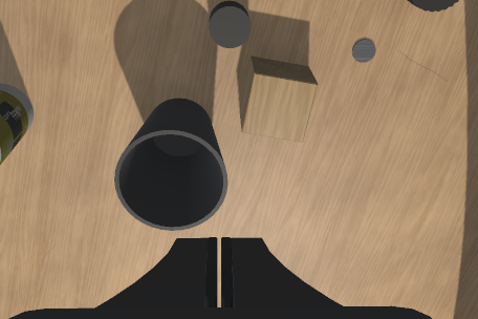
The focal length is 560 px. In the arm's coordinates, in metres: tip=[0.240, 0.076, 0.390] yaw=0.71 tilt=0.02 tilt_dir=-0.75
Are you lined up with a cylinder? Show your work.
Cylinder: at (230, 24)
Going straight down, the gripper lands at: (217, 10)
Error right in the image ≈ 0.009 m
Error up in the image ≈ -0.010 m
Image right, in the arm's axes = (cos(yaw), sin(yaw)) = (cos(0.71), sin(0.71)) = (0.758, 0.652)
Image up, in the arm's axes = (-sin(yaw), cos(yaw)) = (-0.652, 0.758)
Move = error right × image right + error up × image up = 0.009 × (0.758, 0.652) + (-0.010) × (-0.652, 0.758) = (0.013, -0.002) m
Target = tip + move = (0.240, 0.076) + (0.013, -0.002) = (0.253, 0.074) m
Distance to move = √(0.013² + (-0.002)²) = 0.013 m
Lined up (within 0.02 m)? 0.013 < 0.02, so yes
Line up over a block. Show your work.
Block: at (277, 99)
Going straight down, the gripper lands at: (217, 10)
Error right in the image ≈ 0.041 m
Error up in the image ≈ -0.059 m
Image right, in the arm's axes = (cos(yaw), sin(yaw)) = (cos(0.71), sin(0.71)) = (0.758, 0.652)
Image up, in the arm's axes = (-sin(yaw), cos(yaw)) = (-0.652, 0.758)
Move = error right × image right + error up × image up = 0.041 × (0.758, 0.652) + (-0.059) × (-0.652, 0.758) = (0.070, -0.018) m
Target = tip + move = (0.240, 0.076) + (0.070, -0.018) = (0.310, 0.058) m
Distance to move = √(0.070² + (-0.018)²) = 0.072 m
Lined up before the move (within 0.02 m)? 0.072 ≥ 0.02, so no
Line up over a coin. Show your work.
Coin: at (364, 50)
Going straight down, the gripper lands at: (217, 10)
Error right in the image ≈ 0.113 m
Error up in the image ≈ -0.035 m
Image right, in the arm's axes = (cos(yaw), sin(yaw)) = (cos(0.71), sin(0.71)) = (0.758, 0.652)
Image up, in the arm's axes = (-sin(yaw), cos(yaw)) = (-0.652, 0.758)
Move = error right × image right + error up × image up = 0.113 × (0.758, 0.652) + (-0.035) × (-0.652, 0.758) = (0.108, 0.047) m
Target = tip + move = (0.240, 0.076) + (0.108, 0.047) = (0.348, 0.123) m
Distance to move = √(0.108² + 0.047²) = 0.118 m
Lined up before the move (within 0.02 m)? 0.118 ≥ 0.02, so no
